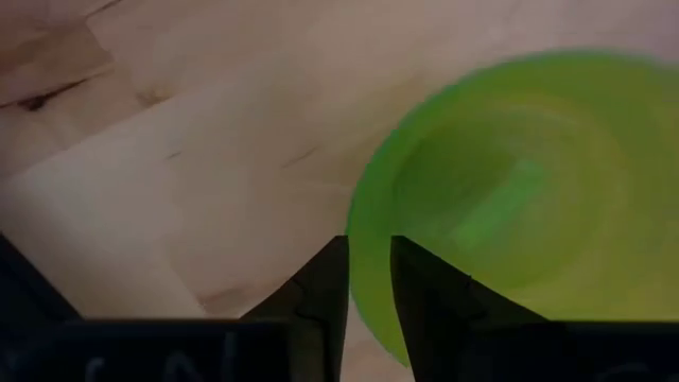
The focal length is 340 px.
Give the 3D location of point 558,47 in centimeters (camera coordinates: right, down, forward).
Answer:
(9.5, -6.5, 15.0)

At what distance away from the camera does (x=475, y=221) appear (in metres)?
0.15

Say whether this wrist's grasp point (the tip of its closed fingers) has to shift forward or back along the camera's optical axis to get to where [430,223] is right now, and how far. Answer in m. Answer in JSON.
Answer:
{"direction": "forward", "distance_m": 0.036}

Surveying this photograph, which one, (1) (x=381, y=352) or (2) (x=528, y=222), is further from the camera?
(1) (x=381, y=352)

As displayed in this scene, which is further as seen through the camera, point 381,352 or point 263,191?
point 381,352

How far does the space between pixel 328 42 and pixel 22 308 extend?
0.15 meters

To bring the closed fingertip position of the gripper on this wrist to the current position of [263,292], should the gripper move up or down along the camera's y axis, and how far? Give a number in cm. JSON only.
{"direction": "down", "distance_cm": 2.8}

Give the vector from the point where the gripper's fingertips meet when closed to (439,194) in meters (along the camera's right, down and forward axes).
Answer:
(0.031, -0.019, 0.034)

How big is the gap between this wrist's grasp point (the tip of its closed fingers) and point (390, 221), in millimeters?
36

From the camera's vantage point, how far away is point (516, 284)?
0.505 feet

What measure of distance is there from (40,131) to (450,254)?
16.6 centimetres

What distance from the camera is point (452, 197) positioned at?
0.474 feet

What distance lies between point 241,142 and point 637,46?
0.600 feet

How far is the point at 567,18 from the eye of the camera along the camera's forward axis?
0.15 metres

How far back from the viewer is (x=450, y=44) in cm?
14.1

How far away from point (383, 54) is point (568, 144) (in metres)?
0.09

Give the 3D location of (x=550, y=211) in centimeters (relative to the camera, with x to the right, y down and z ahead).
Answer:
(9.2, 0.8, 15.0)

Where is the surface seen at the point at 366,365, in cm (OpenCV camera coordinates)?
(1.4, 9.6, 19.2)

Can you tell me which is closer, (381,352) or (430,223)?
(430,223)

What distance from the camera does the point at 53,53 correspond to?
0.12 m

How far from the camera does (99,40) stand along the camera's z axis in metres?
0.12

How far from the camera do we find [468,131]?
0.14 m

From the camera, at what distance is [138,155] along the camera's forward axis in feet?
0.44

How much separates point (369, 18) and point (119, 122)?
4.05 inches
